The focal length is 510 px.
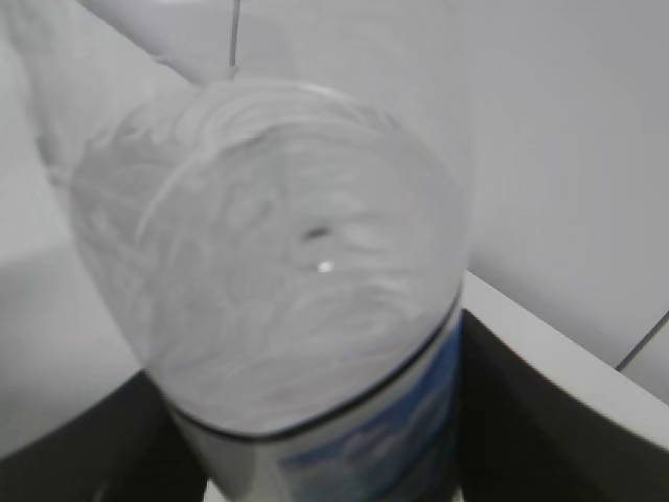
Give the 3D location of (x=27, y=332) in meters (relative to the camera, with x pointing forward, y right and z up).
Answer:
(0.287, -0.172, -0.056)

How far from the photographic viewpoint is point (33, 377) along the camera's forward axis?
26.8 cm

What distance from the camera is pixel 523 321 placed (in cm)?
36.9

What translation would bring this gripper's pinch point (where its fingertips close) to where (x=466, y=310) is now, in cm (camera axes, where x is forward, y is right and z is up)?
(24.6, 9.4, -3.0)

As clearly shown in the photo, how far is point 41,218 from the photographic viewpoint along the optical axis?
0.356 metres

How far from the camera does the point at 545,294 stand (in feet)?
1.248

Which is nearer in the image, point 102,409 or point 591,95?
point 102,409

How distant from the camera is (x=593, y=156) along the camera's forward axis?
0.318m

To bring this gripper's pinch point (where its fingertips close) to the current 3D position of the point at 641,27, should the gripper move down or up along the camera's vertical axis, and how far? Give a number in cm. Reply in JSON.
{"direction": "up", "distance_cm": 13.4}

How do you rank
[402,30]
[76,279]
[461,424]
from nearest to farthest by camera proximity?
[461,424] < [76,279] < [402,30]

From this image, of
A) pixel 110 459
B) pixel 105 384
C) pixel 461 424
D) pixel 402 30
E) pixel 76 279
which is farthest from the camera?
pixel 402 30

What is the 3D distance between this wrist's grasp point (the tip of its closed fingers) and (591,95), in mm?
259

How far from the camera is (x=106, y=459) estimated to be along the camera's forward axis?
66 mm

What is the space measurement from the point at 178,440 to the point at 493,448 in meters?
0.050

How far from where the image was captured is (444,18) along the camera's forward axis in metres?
0.358

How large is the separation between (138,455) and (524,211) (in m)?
0.340

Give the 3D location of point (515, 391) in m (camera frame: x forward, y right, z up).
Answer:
(0.082, 0.028, -0.025)

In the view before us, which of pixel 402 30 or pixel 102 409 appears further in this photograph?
pixel 402 30

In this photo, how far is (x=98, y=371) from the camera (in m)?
0.277

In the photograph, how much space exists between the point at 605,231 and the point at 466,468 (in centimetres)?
28.1

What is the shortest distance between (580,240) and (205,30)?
0.400 metres

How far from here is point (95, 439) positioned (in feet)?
0.231

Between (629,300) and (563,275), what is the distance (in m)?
0.043

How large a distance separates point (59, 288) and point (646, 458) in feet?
1.066

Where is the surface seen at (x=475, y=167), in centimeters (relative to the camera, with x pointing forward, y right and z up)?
(37.7, 10.1, 4.7)

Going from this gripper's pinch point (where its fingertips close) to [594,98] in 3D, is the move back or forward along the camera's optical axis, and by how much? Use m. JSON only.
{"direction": "forward", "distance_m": 0.183}

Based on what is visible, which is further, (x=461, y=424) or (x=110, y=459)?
(x=461, y=424)
